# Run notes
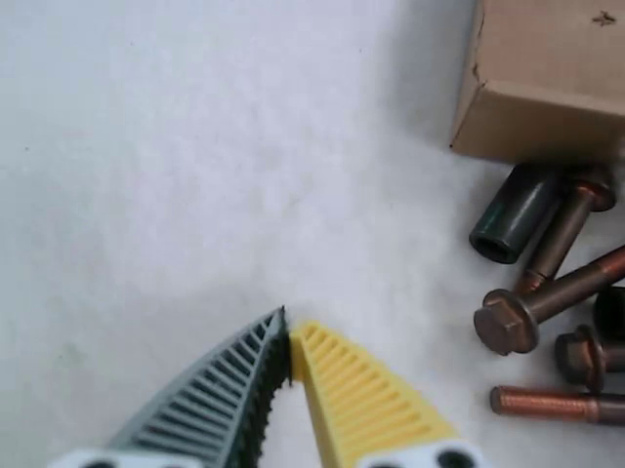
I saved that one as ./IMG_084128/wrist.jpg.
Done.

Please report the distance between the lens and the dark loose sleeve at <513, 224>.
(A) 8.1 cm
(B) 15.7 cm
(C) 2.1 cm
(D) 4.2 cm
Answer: B
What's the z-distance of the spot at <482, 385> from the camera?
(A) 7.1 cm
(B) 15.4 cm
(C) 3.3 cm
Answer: B
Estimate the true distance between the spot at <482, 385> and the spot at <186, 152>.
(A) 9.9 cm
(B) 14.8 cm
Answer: B
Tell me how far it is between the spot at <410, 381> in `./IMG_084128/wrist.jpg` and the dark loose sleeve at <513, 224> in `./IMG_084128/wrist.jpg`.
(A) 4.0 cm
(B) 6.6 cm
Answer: B
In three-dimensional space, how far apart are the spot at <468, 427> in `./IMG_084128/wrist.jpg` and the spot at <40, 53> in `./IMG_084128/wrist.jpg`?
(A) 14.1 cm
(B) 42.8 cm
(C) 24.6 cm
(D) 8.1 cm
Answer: C
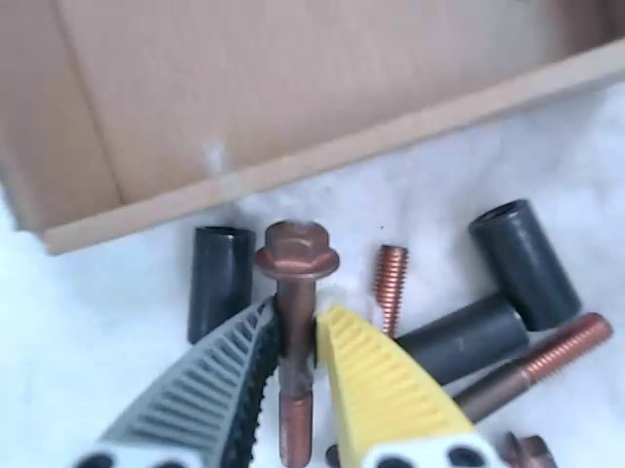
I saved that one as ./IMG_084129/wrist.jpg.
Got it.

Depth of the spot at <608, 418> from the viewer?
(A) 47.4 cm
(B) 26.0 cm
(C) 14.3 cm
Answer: C
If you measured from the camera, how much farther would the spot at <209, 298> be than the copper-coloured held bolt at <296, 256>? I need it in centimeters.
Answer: 2.0 cm.
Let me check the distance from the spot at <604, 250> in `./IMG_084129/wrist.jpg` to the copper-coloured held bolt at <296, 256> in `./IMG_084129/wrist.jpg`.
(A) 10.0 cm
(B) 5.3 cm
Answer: A
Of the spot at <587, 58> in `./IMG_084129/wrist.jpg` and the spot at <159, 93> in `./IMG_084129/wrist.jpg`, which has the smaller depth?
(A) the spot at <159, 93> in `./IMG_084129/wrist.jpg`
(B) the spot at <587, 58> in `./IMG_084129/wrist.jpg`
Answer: B
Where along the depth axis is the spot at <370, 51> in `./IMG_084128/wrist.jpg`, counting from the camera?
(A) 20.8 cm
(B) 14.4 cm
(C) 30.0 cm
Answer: A
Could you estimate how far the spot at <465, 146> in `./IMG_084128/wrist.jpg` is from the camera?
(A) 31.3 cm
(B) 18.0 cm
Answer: B
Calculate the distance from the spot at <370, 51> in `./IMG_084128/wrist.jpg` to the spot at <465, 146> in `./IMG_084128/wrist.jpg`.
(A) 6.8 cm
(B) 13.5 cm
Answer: A
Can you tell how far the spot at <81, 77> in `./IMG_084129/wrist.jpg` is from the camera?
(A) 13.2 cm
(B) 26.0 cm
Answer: A
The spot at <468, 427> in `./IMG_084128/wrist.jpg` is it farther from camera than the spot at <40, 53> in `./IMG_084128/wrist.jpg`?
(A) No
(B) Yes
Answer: A
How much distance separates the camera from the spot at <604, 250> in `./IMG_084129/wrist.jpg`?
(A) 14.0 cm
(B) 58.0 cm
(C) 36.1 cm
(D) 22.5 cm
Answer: A
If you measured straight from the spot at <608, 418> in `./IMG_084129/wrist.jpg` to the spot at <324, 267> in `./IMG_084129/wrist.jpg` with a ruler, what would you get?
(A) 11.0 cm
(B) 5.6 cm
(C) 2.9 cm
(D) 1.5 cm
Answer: A
